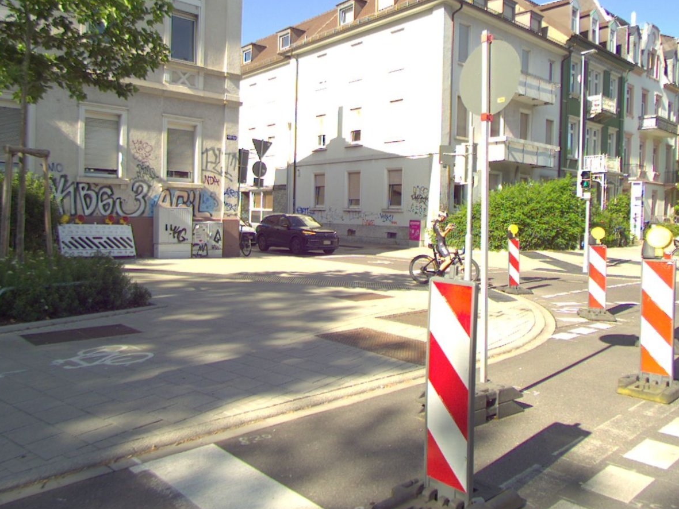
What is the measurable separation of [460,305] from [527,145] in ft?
74.7

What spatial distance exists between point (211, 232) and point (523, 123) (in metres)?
21.1

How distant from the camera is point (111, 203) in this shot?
16.1 m

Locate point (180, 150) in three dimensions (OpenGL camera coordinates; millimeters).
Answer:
(-5079, 3184, -17773)

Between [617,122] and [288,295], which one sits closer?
[288,295]

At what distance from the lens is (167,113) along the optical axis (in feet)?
56.1

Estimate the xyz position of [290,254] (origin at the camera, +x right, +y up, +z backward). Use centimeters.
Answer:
(-187, 1, -2144)

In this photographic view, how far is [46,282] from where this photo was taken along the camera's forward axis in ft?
24.0

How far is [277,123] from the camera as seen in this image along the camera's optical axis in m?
37.6

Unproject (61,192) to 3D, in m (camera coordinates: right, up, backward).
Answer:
(-7.63, 1.63, -15.09)

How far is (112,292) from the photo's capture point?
812 centimetres

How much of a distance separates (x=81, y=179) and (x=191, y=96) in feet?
14.5

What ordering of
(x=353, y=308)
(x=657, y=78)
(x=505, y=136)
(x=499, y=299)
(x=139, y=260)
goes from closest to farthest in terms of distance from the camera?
(x=353, y=308) → (x=499, y=299) → (x=139, y=260) → (x=505, y=136) → (x=657, y=78)

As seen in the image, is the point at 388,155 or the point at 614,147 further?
the point at 614,147

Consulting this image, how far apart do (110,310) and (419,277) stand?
862cm

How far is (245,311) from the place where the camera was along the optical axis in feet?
28.1

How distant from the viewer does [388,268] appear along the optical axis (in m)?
17.1

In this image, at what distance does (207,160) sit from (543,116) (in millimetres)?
22951

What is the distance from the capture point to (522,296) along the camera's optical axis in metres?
12.0

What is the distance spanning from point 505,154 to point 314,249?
436 inches

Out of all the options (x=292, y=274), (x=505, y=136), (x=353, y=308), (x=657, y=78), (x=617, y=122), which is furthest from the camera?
(x=657, y=78)

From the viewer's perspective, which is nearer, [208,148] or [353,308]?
[353,308]

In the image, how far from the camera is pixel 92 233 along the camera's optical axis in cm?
1548
